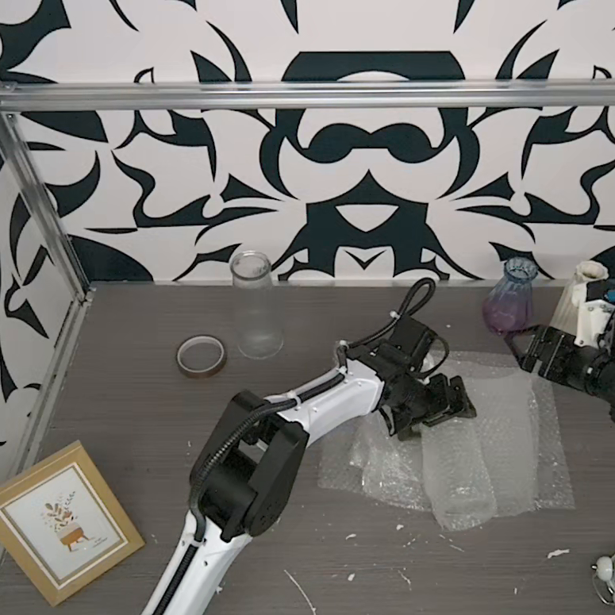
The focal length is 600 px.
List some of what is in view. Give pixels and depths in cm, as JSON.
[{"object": "purple blue glass vase", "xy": [512, 298], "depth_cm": 107.3}]
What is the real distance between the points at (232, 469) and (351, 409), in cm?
16.1
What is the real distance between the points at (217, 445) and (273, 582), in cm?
33.4
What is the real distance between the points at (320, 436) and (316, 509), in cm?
30.6
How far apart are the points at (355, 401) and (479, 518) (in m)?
0.336
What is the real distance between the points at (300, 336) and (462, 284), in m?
0.382
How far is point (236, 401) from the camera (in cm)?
62.7
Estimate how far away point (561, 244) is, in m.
1.205
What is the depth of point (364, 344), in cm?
84.1
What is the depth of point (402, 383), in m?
0.806
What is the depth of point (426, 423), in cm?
91.6
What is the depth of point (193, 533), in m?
0.626
